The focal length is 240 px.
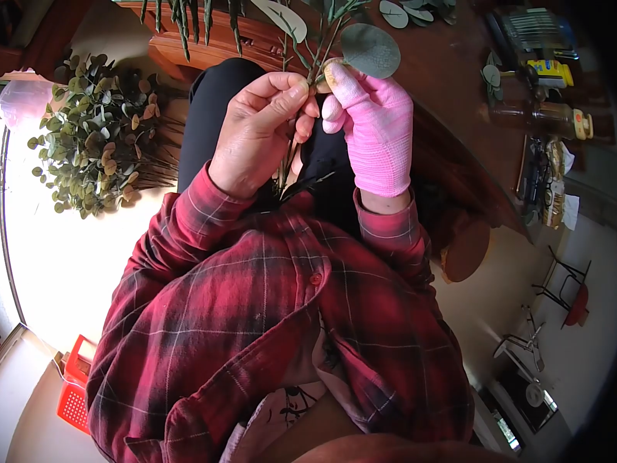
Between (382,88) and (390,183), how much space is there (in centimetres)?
8.5

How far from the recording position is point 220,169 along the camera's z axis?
0.645 feet

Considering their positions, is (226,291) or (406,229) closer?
(226,291)

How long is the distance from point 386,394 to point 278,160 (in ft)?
0.73

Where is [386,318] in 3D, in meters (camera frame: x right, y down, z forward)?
(0.071, 0.076, 0.192)

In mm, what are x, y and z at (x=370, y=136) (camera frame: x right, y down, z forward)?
(52, -76, 175)

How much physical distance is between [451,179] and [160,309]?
726mm

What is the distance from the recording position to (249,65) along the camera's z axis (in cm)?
30.3

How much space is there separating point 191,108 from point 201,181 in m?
0.20

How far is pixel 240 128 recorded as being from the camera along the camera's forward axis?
0.18 meters

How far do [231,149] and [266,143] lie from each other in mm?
31

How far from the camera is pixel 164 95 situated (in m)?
0.58

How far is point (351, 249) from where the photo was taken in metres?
0.26

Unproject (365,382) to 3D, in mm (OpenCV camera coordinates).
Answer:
(43, 104, 138)

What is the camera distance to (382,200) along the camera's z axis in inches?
8.94

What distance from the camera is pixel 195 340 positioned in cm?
13.9

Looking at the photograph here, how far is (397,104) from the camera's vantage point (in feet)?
0.57

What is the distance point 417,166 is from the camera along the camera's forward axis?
66.8 centimetres

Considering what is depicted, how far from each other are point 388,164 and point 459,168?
46.9 cm
